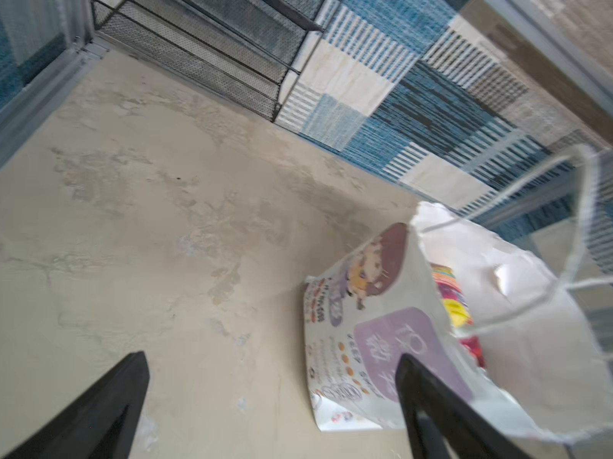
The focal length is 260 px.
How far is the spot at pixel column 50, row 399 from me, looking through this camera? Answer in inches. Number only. 9.0
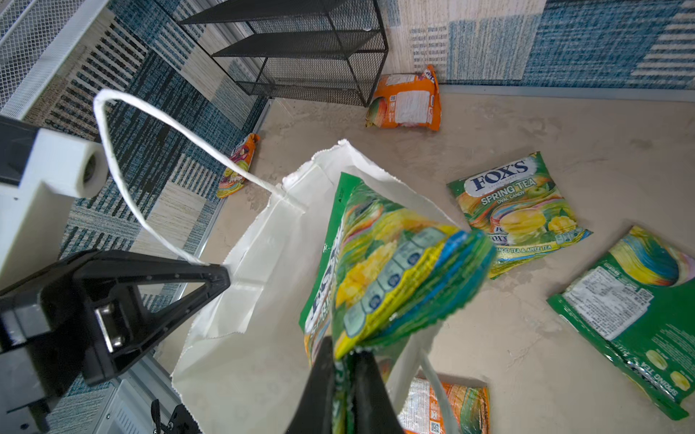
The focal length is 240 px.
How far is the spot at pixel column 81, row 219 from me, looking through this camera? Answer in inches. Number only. 18.4
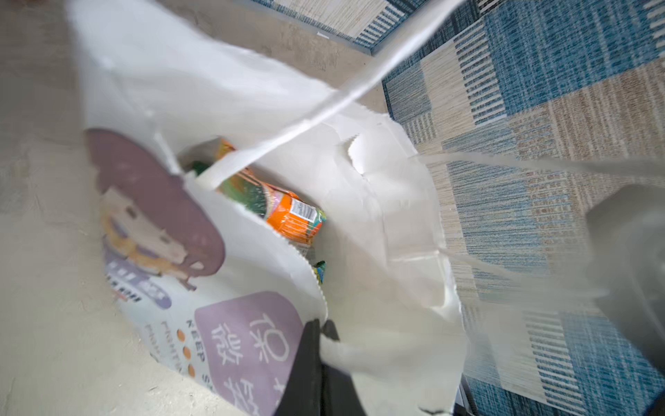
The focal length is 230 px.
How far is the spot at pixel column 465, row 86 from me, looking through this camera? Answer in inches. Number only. 22.0
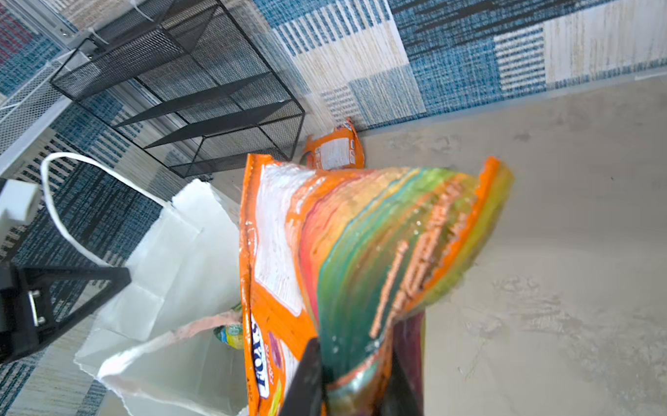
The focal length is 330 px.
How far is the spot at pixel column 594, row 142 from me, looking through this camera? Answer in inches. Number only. 17.6
